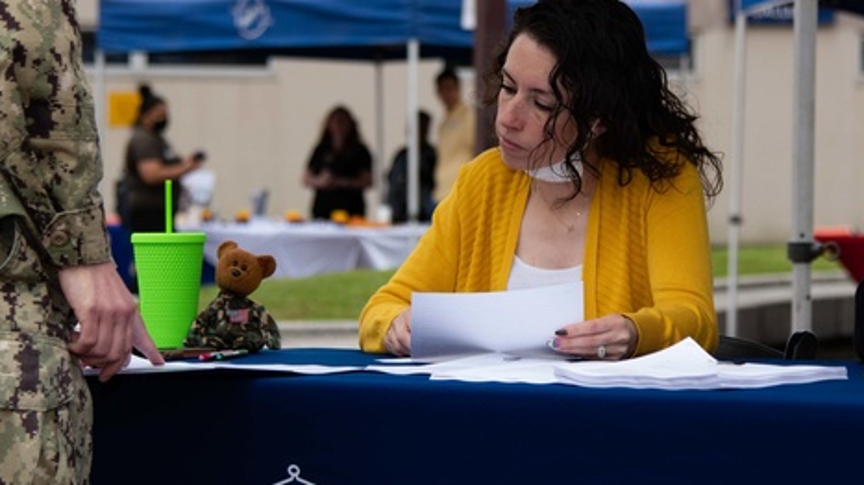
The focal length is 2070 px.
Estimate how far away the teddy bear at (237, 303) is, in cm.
350.4
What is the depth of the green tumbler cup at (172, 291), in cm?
346.5
